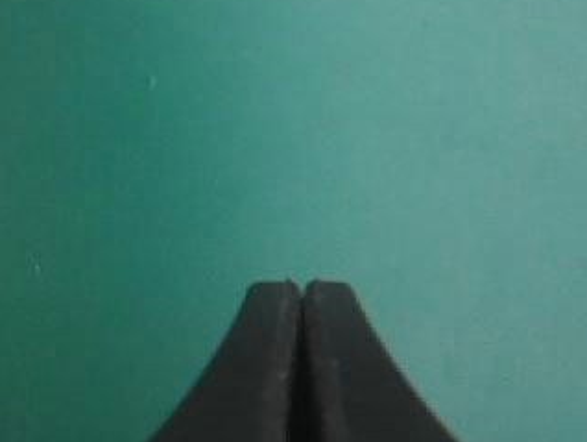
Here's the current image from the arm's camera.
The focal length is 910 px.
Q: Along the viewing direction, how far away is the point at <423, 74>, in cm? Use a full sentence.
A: In camera coordinates, the point at <423, 74> has a depth of 35.8cm.
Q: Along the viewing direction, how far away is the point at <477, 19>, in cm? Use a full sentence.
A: In camera coordinates, the point at <477, 19> has a depth of 35.9cm.
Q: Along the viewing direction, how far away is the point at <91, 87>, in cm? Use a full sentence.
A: In camera coordinates, the point at <91, 87> has a depth of 40.0cm.
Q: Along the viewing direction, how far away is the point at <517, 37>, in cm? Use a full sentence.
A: In camera coordinates, the point at <517, 37> has a depth of 35.1cm.
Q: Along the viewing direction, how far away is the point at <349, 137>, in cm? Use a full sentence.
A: In camera coordinates, the point at <349, 137> has a depth of 35.8cm.
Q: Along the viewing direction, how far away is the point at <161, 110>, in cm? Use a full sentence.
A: In camera coordinates, the point at <161, 110> has a depth of 38.6cm.
